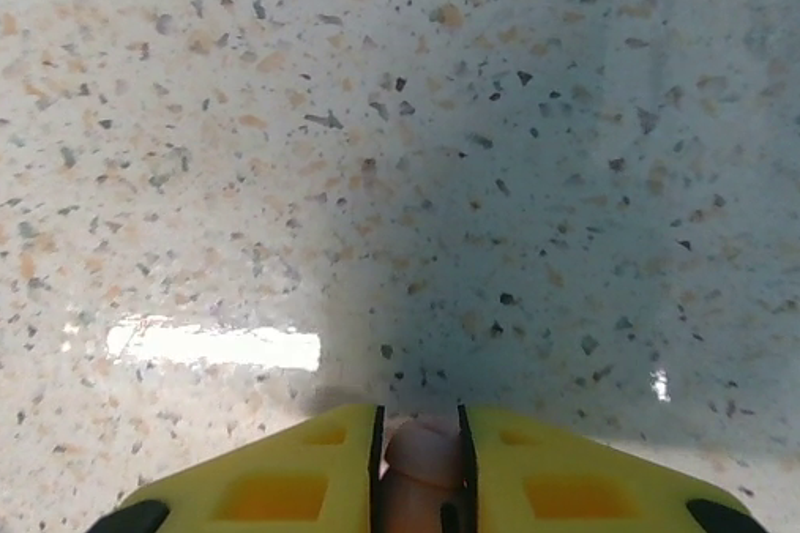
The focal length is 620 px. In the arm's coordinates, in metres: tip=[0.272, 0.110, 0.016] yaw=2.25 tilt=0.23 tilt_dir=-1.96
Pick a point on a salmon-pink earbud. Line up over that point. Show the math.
Salmon-pink earbud: pixel (415, 494)
Where the gripper would land: (423, 437)
Error right in the image ~ 0.001 m
Error up in the image ~ -0.002 m
Image right, in the arm's axes = (cos(yaw), sin(yaw)) = (cos(2.25), sin(2.25)) = (-0.628, 0.778)
Image up, in the arm's axes = (-sin(yaw), cos(yaw)) = (-0.778, -0.628)
Move = error right * image right + error up * image up = 0.001 * (-0.628, 0.778) + (-0.002) * (-0.778, -0.628) = (0.001, 0.002) m
Goal = tip + move = (0.272, 0.110) + (0.001, 0.002) = (0.273, 0.112) m
Distance to move = sqrt(0.001**2 + 0.002**2) = 0.002 m
Lined up already (within 0.02 m)? 0.002 < 0.02, so yes
